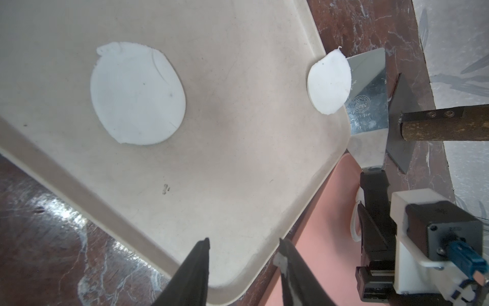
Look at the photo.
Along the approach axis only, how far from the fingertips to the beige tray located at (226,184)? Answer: 7.5 centimeters
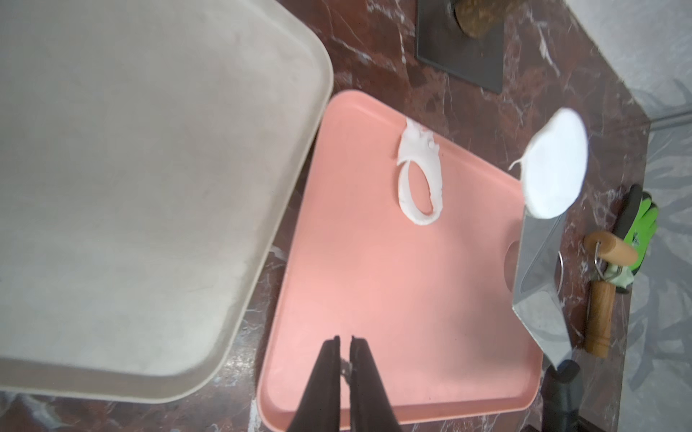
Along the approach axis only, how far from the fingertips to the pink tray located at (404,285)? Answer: 12.7 centimeters
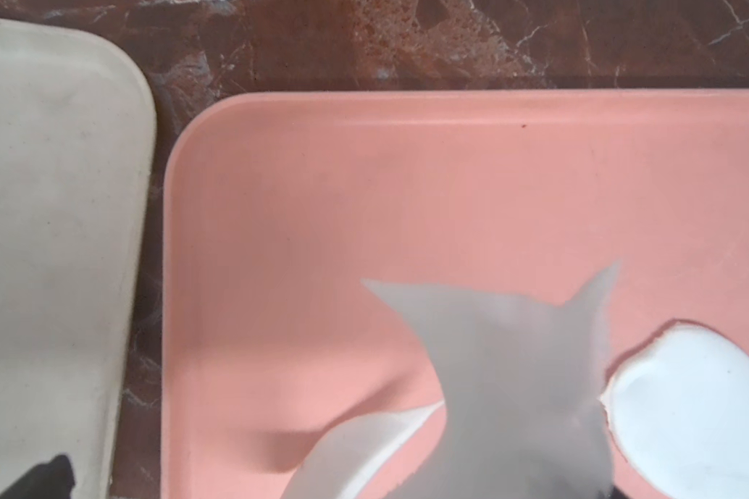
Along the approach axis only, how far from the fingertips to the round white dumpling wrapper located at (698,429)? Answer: 6.8 centimeters
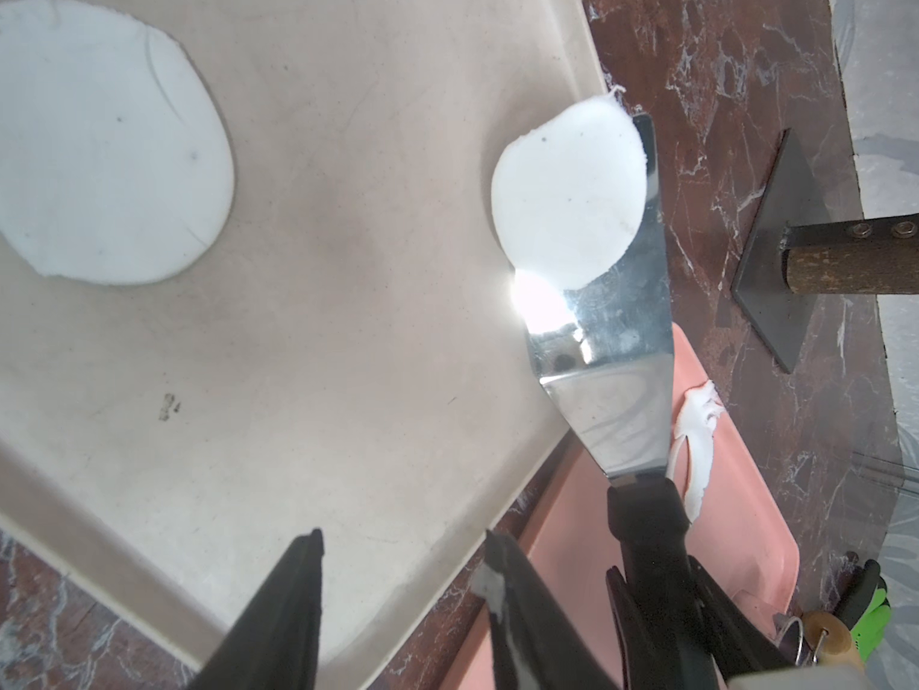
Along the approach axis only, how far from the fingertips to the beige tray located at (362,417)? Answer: 6.5 centimeters
